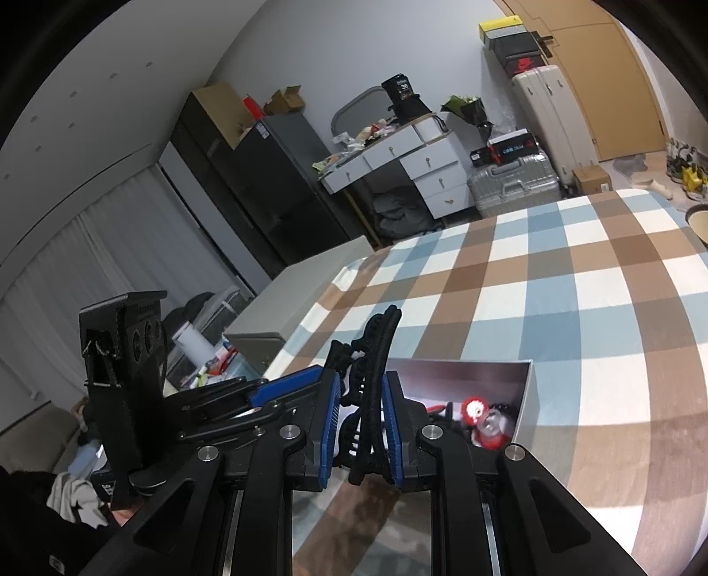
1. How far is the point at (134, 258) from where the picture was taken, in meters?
2.380 meters
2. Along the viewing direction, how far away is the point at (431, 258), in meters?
0.483 meters
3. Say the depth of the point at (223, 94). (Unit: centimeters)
180.9 centimeters
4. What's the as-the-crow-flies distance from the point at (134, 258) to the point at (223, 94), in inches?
82.9 inches
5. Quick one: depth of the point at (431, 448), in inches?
2.8 inches
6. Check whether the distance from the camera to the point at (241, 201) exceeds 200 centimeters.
yep
